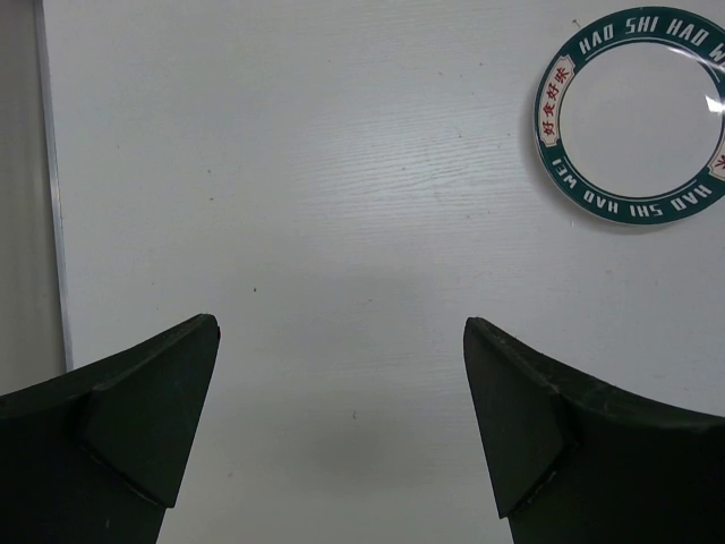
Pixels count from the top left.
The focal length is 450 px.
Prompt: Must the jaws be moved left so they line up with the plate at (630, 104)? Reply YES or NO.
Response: NO

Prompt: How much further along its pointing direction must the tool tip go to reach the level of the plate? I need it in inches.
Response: around 11.0 inches

